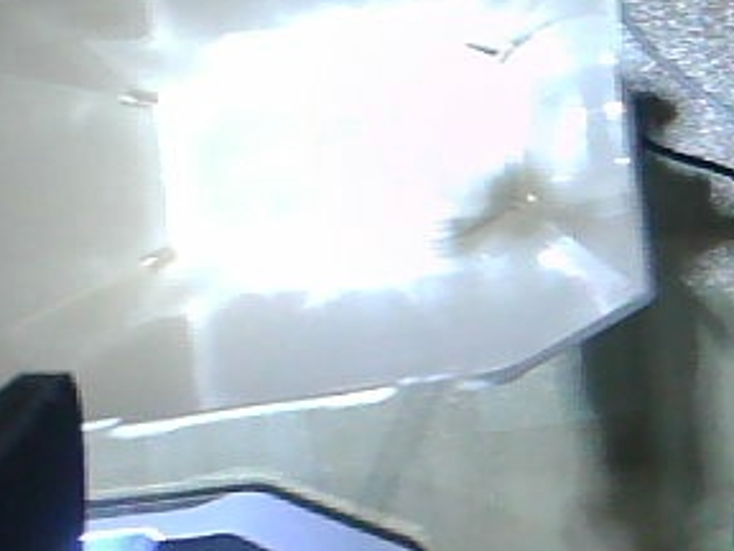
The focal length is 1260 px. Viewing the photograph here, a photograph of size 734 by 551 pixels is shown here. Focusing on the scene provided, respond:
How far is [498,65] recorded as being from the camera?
3.065 feet

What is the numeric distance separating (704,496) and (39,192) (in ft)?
1.846

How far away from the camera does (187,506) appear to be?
92.5 centimetres

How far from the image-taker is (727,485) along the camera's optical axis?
0.976m

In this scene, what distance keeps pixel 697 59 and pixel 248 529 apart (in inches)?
18.93

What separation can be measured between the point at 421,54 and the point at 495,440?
30.7cm

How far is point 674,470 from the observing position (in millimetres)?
979

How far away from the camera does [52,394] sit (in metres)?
0.115

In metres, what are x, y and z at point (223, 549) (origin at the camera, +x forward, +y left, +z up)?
(0.893, 0.095, -0.184)

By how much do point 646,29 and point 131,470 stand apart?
1.707 ft

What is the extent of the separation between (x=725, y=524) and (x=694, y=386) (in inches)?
4.18

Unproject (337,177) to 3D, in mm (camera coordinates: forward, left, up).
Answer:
(977, 22, 76)

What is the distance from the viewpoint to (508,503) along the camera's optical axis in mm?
990

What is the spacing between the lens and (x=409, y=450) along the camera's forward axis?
99.1 cm

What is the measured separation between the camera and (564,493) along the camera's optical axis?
98.6cm

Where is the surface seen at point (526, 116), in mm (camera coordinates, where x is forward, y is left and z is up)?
(932, -120, 119)

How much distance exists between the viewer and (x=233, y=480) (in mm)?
1019

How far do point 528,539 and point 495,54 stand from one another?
1.221ft
